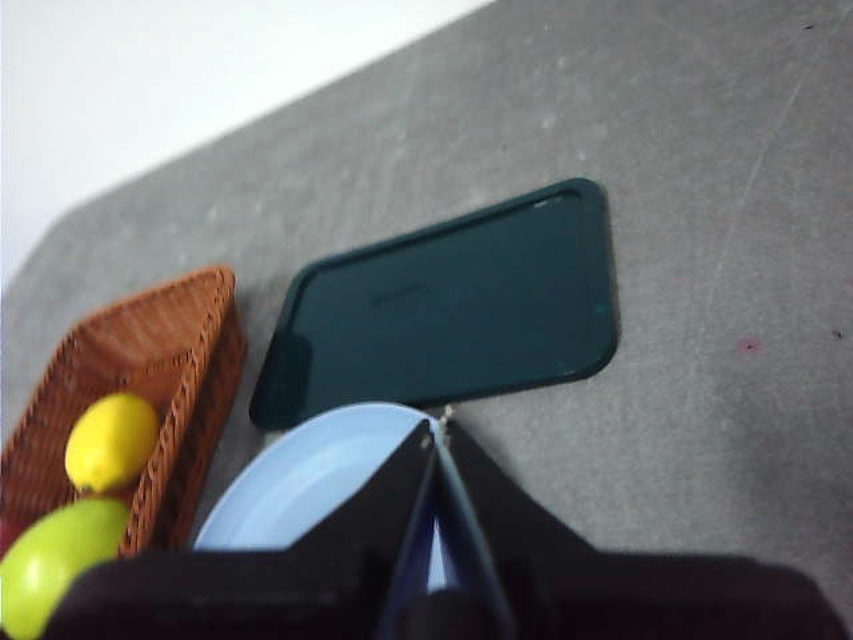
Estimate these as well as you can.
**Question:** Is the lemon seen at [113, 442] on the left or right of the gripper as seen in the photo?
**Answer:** left

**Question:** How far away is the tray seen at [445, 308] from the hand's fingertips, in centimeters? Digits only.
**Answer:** 29

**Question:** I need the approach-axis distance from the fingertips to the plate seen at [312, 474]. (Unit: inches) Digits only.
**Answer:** 8

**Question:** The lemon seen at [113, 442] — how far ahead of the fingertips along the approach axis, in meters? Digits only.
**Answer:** 0.25

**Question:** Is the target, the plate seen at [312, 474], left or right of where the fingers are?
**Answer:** left

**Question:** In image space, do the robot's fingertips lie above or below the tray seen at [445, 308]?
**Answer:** below

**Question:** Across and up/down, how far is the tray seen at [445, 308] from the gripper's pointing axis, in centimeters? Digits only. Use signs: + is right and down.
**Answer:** [1, 7]

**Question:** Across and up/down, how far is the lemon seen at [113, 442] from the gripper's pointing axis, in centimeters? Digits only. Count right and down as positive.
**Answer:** [-22, 16]

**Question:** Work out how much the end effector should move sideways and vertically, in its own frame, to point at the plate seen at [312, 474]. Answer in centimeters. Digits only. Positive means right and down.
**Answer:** [-8, 15]

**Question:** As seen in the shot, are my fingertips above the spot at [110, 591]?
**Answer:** yes

